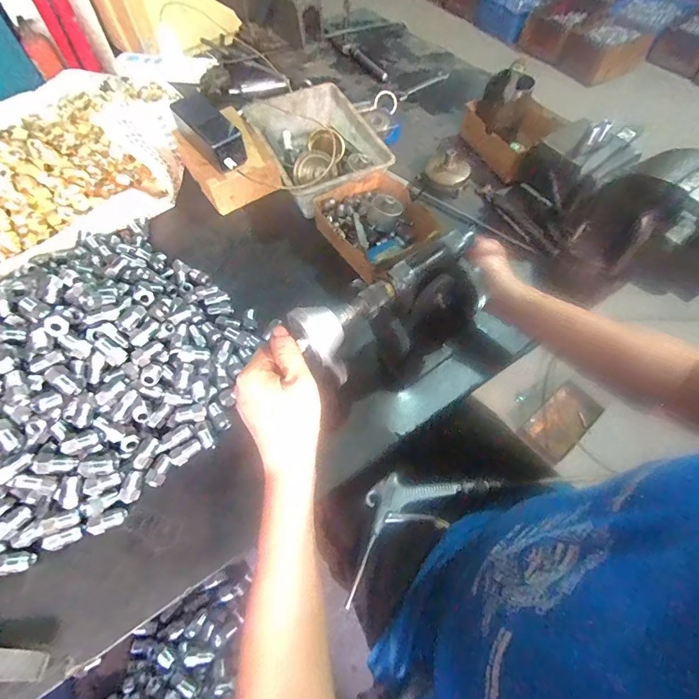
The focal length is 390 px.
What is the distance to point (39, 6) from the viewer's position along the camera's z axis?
1554mm

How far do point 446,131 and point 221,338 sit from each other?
608 millimetres

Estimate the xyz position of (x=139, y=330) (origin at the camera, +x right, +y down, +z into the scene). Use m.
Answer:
(-0.234, -0.021, 0.432)

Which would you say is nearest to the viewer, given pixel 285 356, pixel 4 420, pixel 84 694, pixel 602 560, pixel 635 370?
pixel 602 560

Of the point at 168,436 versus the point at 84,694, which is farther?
the point at 84,694

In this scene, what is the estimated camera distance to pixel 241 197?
2.080 ft

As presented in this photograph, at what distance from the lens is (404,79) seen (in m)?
0.867

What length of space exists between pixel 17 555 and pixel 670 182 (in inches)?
32.08

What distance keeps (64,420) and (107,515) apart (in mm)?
108

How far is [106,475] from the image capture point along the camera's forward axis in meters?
0.396

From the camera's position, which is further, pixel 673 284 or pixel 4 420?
pixel 673 284

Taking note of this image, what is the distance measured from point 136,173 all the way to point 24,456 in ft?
1.658

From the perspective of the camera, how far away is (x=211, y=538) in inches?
16.12

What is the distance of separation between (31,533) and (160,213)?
47.6 centimetres

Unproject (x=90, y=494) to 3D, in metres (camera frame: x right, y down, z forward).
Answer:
(-0.265, 0.148, 0.395)

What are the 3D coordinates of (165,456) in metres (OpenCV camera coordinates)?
(-0.203, 0.118, 0.425)

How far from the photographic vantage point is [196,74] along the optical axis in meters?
0.820

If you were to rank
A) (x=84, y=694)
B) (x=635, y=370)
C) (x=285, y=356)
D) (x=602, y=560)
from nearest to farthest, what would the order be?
(x=602, y=560) < (x=285, y=356) < (x=635, y=370) < (x=84, y=694)

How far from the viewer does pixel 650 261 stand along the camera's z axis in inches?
21.23

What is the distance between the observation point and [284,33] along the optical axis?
82.7 cm

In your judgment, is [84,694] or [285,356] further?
[84,694]

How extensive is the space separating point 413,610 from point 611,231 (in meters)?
0.566

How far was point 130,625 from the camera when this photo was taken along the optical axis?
366 millimetres
